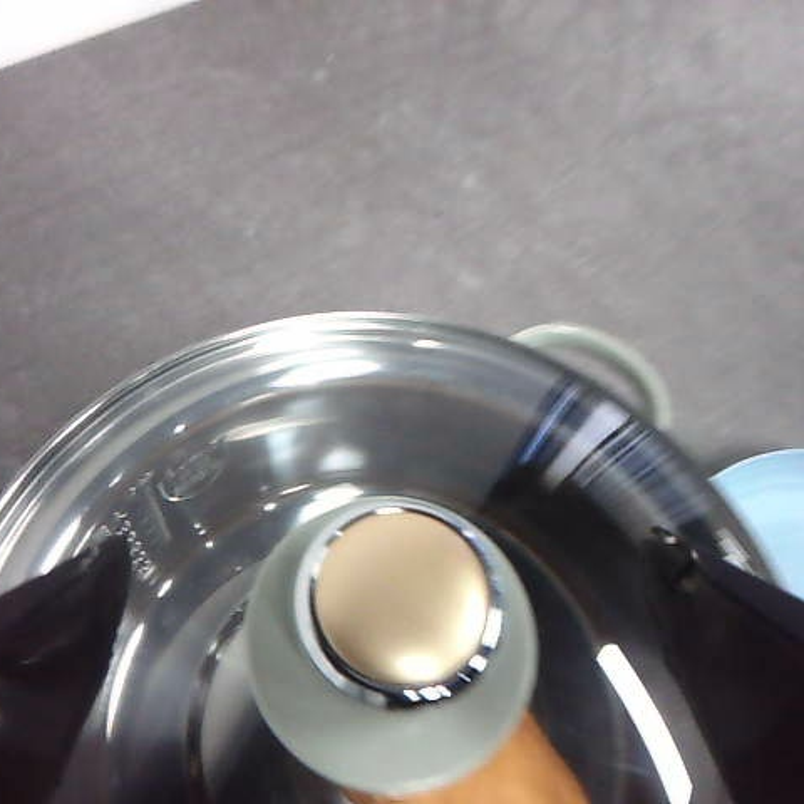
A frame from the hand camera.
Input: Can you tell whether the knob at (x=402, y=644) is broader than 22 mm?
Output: yep
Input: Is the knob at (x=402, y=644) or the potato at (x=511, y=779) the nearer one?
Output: knob
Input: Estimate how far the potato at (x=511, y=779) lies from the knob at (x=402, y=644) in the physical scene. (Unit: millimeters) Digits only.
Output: 105
